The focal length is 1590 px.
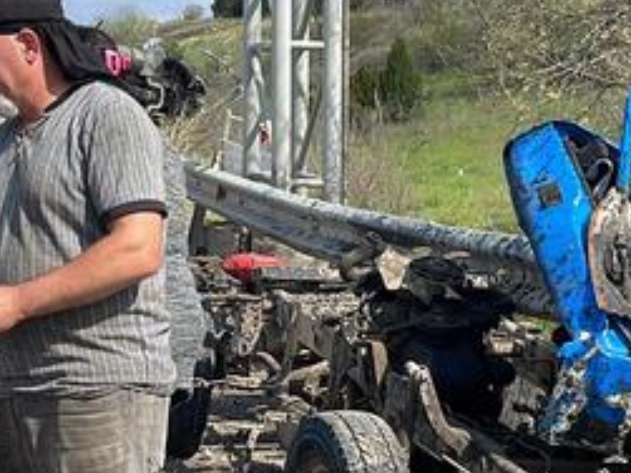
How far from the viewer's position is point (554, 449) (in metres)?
5.13

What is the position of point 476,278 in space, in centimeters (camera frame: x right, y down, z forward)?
(57, 15, 569)

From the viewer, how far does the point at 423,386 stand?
5.12 meters

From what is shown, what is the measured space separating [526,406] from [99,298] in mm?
2341

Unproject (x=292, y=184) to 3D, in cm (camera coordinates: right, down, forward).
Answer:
(-19, -42, 1308)

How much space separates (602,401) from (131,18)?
47731mm

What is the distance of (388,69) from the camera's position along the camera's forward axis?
36595mm

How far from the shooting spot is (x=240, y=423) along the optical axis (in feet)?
25.9

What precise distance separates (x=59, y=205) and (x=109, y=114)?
23cm

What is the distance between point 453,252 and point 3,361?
106 inches

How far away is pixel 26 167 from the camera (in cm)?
358

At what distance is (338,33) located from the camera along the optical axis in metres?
12.3

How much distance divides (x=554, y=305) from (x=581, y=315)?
157 mm

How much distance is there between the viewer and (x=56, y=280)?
134 inches

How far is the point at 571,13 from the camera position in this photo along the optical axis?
12054mm

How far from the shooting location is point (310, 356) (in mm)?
6850

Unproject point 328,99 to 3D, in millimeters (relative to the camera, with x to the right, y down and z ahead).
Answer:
(90, -1048, 12326)
